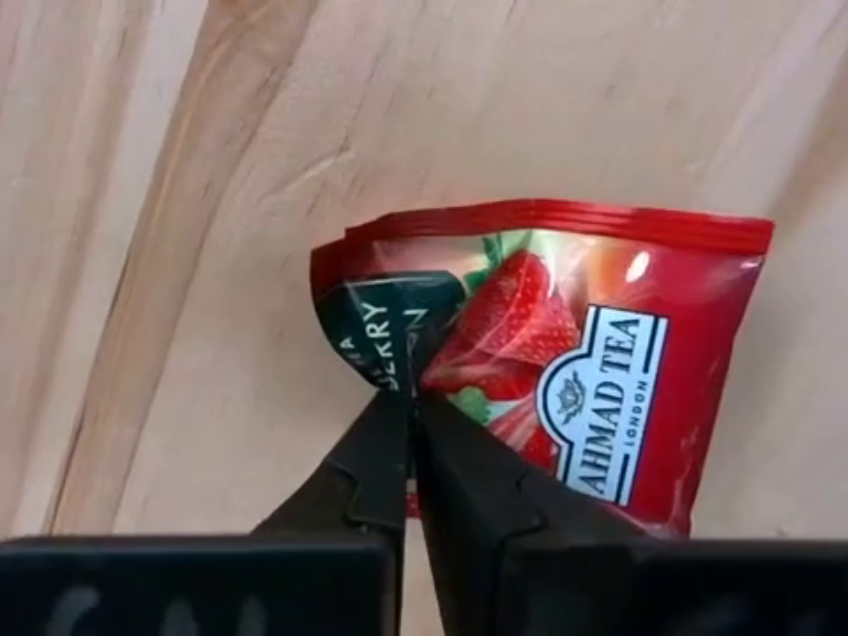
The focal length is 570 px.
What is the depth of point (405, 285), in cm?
8.0
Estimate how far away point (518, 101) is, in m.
0.077
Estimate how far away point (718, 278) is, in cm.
7.6
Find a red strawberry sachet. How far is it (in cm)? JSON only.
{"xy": [548, 310], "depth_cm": 7.8}
